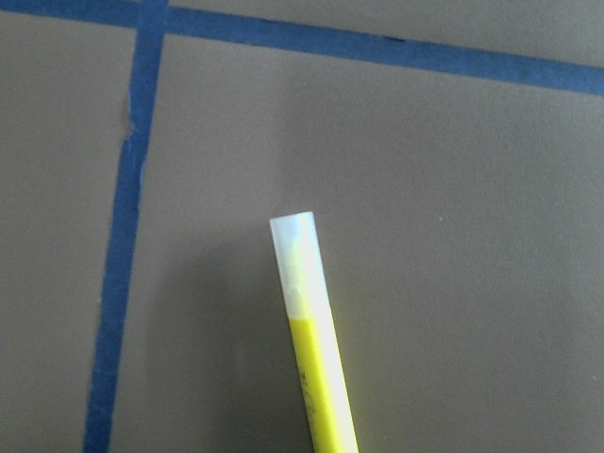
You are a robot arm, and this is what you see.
**depth of the point at column 313, row 133**
16.2cm.

**the depth at the point at column 396, row 286?**
16.4cm.

**Judge whether the point at column 60, row 85 lies more than 34cm away from the camera.**
No.

